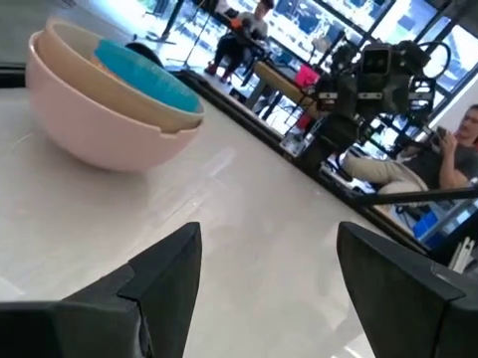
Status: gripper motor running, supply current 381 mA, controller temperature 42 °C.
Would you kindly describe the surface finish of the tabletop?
Smooth and slightly shiny

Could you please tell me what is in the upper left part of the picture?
A stack of nested bowls

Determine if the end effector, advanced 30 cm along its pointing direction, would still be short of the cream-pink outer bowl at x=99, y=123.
No

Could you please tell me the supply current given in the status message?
The supply current is 381 mA.

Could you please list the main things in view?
There are nested bowls, a pale tabletop, dark gripper fingers, black robotic equipment, two seated people and large windows.

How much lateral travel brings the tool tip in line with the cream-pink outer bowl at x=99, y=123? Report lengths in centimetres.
13.2 cm left, approximately.

